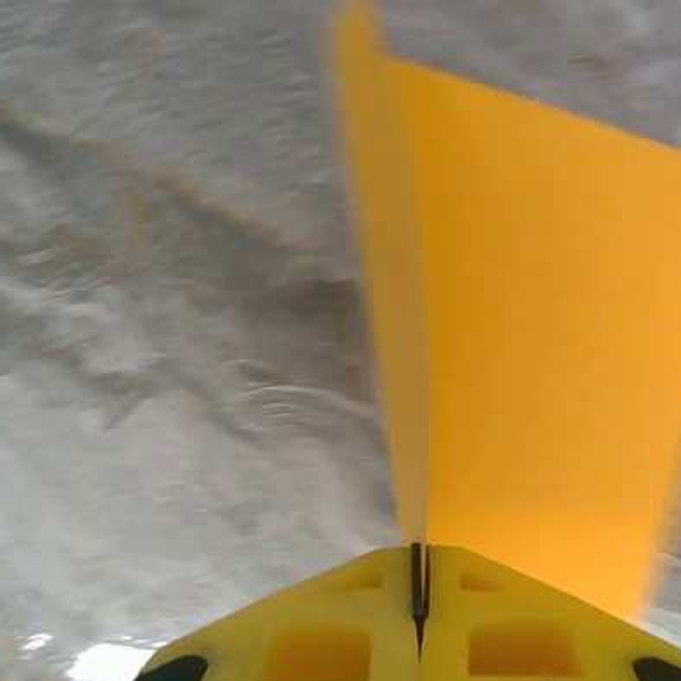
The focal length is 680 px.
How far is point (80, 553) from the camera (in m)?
0.18
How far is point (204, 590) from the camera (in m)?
0.18
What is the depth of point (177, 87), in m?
0.18
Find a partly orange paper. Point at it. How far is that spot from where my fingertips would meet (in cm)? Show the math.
Where the fingertips would meet: at (419, 588), depth: about 9.3 cm
Partly orange paper: at (591, 263), depth: about 20.4 cm
Ahead = object depth - fingertip depth = 20.4 - 9.3 = 11.1 cm
Right of the fingertips: about 5.4 cm
Down from the fingertips: about -5.6 cm
Straight-line distance = sqrt(ahead^2 + right^2 + down^2) = sqrt(11.1^2 + 5.4^2 + (-5.6)^2) = 13.6 cm
